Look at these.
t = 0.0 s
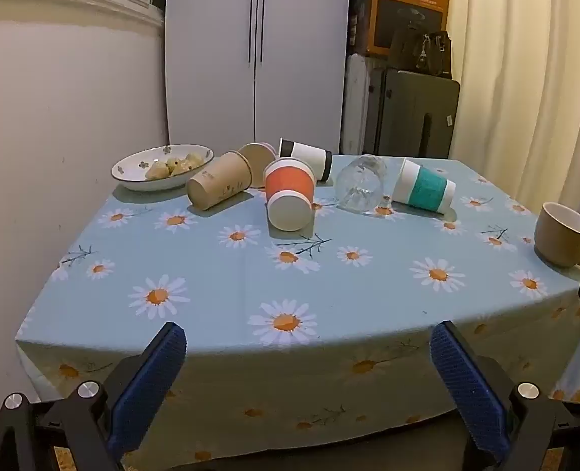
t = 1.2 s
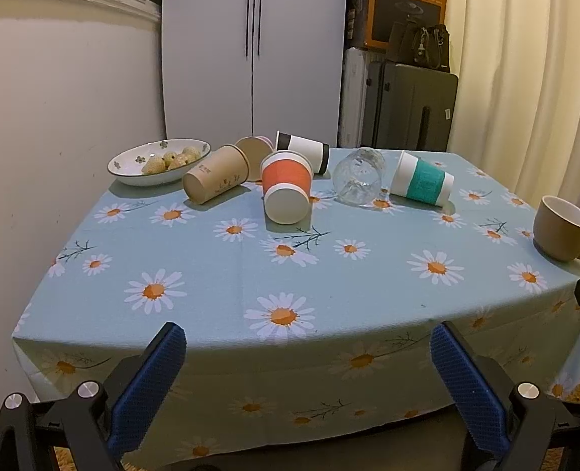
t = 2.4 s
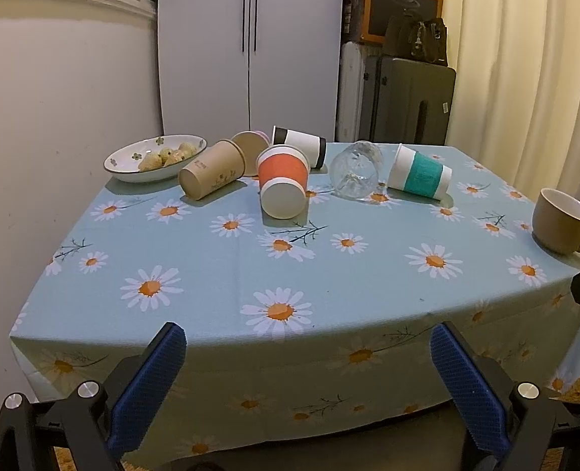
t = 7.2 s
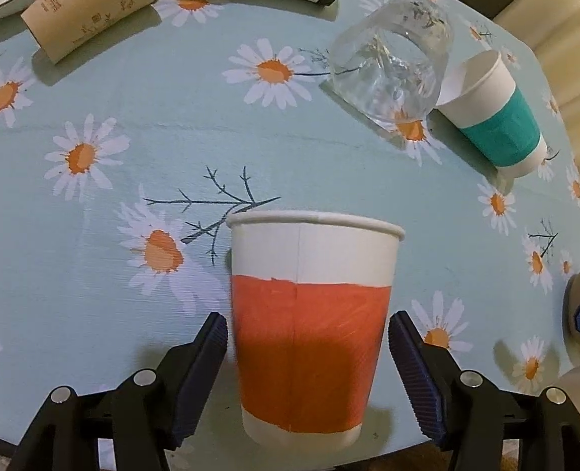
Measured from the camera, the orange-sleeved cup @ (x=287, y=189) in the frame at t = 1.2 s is 364 millimetres away.
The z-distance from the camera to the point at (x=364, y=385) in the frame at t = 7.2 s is 103 millimetres.
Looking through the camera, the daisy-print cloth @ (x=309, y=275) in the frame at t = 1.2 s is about 311 millimetres away.
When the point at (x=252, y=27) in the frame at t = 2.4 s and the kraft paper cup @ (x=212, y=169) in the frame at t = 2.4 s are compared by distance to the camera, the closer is the kraft paper cup @ (x=212, y=169) in the frame at t = 2.4 s.
